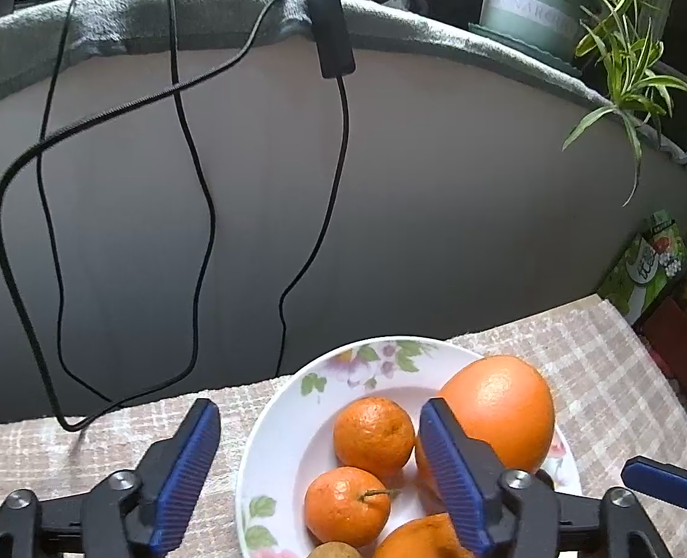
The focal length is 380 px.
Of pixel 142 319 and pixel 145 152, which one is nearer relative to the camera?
pixel 145 152

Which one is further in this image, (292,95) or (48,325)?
(48,325)

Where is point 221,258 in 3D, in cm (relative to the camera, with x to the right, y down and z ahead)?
(-10.1, -1.7, 30.3)

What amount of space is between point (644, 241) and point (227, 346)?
76.3 cm

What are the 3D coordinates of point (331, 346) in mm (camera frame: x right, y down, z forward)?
(-14, 79, 443)

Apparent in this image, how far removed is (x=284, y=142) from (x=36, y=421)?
24.5 centimetres

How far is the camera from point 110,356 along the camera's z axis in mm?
313

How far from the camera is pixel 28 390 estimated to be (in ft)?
0.945

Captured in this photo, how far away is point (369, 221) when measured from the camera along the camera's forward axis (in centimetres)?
33.7

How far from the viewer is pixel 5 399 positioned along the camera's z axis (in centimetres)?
27.9

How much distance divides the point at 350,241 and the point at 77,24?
281mm

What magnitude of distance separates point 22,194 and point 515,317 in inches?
26.38

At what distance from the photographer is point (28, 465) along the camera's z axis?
0.422 feet

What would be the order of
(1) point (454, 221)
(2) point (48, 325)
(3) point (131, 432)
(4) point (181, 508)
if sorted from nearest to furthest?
1. (4) point (181, 508)
2. (3) point (131, 432)
3. (2) point (48, 325)
4. (1) point (454, 221)

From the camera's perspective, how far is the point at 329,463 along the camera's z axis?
16.7 centimetres

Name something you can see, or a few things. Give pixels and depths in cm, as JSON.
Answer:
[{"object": "plate", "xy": [279, 452], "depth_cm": 15.3}, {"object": "large orange", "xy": [501, 409], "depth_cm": 14.4}]

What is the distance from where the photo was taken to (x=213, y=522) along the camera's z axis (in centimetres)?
14.3

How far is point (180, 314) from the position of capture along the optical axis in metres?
0.320
